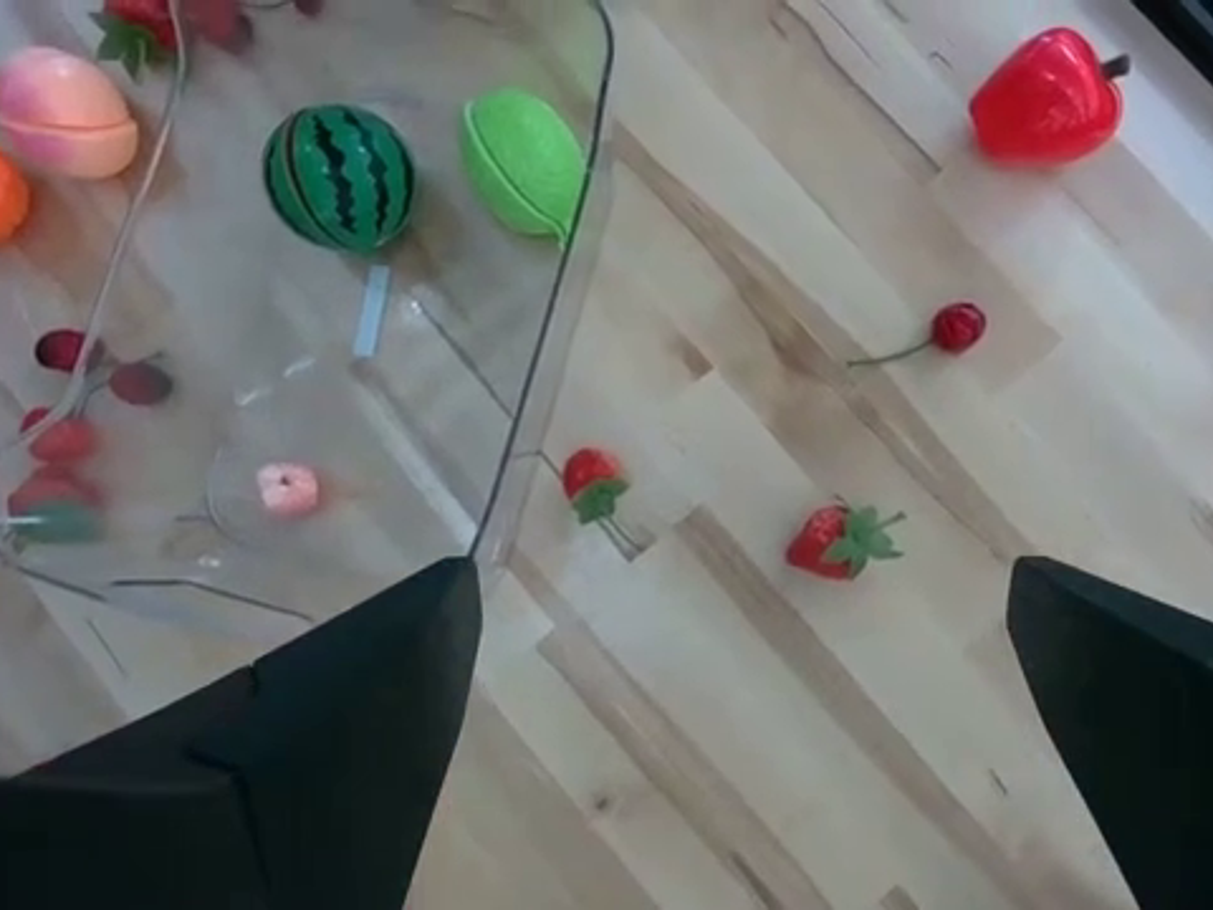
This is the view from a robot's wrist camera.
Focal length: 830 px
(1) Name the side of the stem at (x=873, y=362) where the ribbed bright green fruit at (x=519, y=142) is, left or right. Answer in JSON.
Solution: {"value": "left"}
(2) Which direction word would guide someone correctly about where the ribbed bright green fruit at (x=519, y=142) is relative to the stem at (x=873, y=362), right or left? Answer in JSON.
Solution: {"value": "left"}
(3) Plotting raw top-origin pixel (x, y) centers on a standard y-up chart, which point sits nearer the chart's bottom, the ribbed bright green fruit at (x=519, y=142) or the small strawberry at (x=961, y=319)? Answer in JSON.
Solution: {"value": "the ribbed bright green fruit"}
